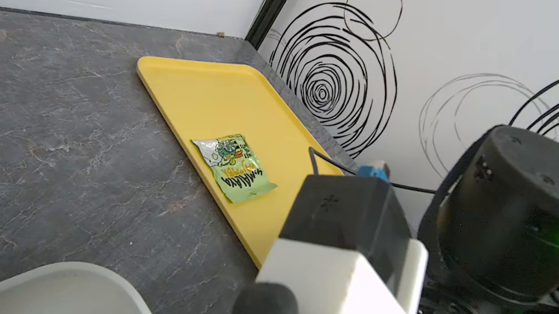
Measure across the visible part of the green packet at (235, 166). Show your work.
True size ≈ 8.9 cm
Endpoints: (216, 139), (255, 196)
Size in the image = sqrt((255 - 216)^2 + (196 - 139)^2) = 69 px
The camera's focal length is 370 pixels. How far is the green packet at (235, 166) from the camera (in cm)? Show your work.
Distance from the camera = focal length * true size / size in the image = 370 * 8.9 / 69 = 47.7 cm
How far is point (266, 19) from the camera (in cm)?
86.4
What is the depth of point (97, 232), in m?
0.34
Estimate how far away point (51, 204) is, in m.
0.33
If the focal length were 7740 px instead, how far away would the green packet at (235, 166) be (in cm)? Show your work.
Distance from the camera = focal length * true size / size in the image = 7740 * 8.9 / 69 = 998.3 cm
